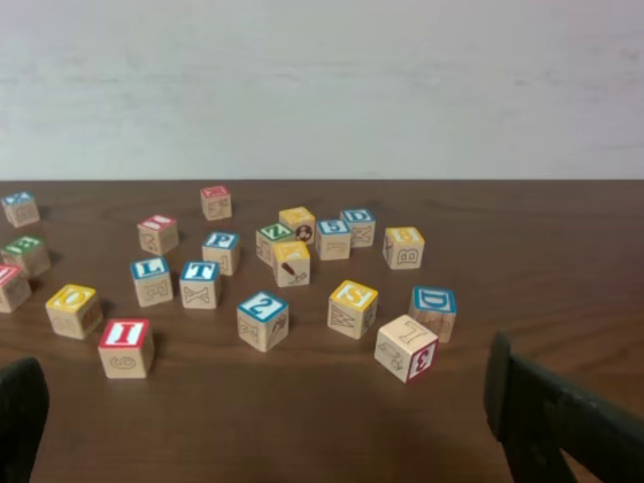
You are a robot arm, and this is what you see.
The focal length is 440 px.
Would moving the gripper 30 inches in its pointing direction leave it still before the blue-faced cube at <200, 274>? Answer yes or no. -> No
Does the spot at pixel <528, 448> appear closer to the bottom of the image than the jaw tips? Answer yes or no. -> Yes.
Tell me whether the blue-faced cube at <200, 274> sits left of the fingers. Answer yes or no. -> Yes
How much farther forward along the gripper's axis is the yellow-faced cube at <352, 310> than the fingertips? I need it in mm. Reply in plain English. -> The axial distance from the jaws to the yellow-faced cube at <352, 310> is 213 millimeters.
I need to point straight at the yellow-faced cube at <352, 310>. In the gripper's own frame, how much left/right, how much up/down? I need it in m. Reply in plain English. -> To line the gripper up with the yellow-faced cube at <352, 310> in its own frame, it should move 0.068 meters right and 0.119 meters down.
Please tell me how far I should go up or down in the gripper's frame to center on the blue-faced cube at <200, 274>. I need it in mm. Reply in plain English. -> The gripper's vertical error to the blue-faced cube at <200, 274>, expressed in its own frame, is 112 millimeters down.
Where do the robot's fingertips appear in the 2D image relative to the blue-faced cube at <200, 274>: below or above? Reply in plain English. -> The robot's fingertips appear below the blue-faced cube at <200, 274> in the 2D image.
